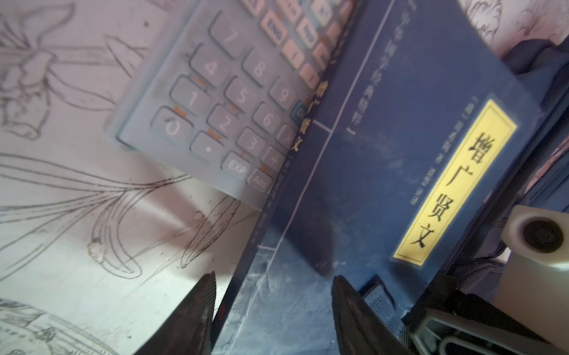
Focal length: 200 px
What planar move lines the claw up with the pale blue-grey calculator at column 215, row 101, no forward motion?
Answer:
Move 0.020 metres left and 0.078 metres up.
Given the gripper's current pointing direction, how far ahead of the fingertips is the pale blue-grey calculator at column 215, row 101?
Answer:
About 0.008 metres.
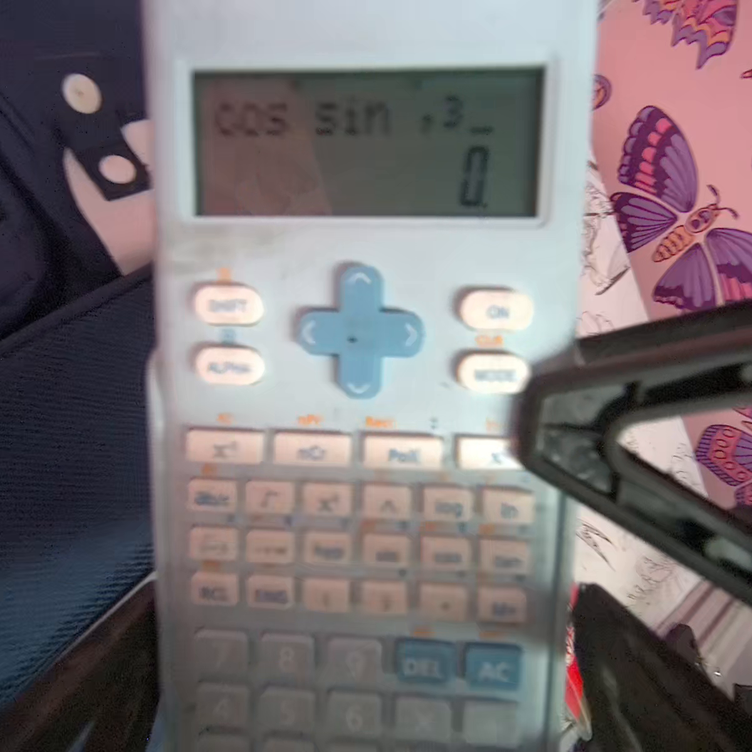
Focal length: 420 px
What planar move lines the claw up with the calculator at column 360, row 390, no forward motion?
Answer:
Move 0.003 metres left and 0.054 metres up.
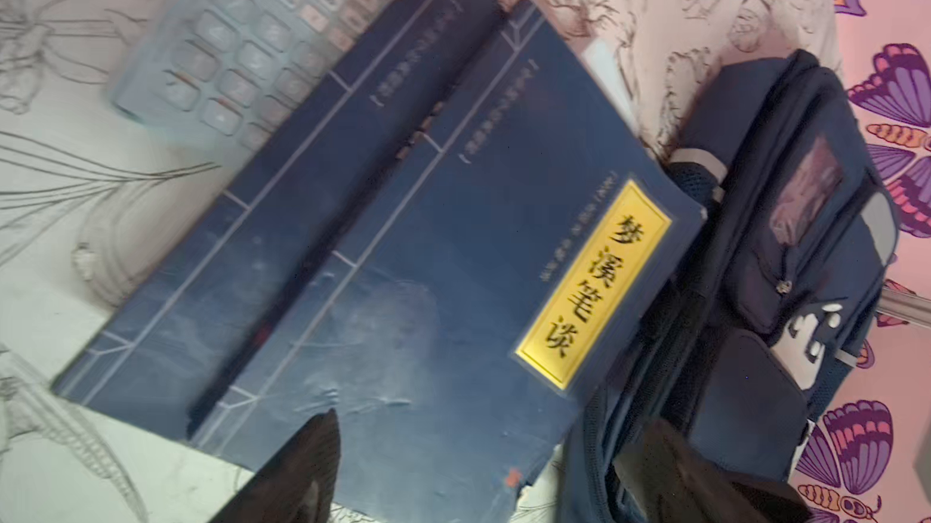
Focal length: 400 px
What planar move lines the claw up with the calculator at column 259, row 28, no forward motion?
Answer:
Move 0.076 metres left and 0.079 metres up.
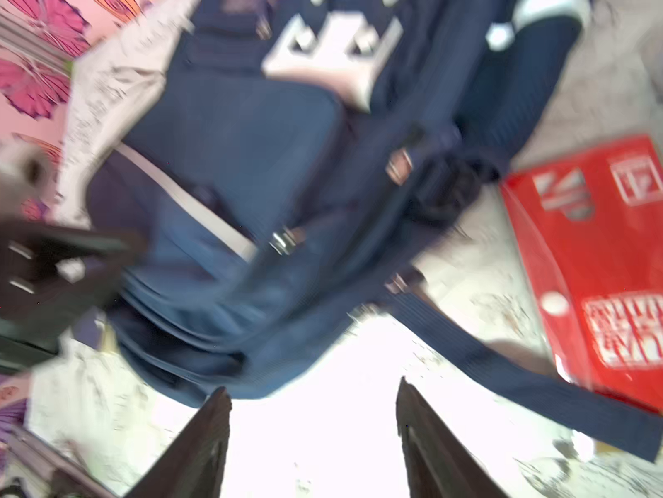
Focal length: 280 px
What planar move lines the claw up with the red box at column 619, row 267, no forward motion?
Answer:
Move 0.180 metres right and 0.003 metres up.
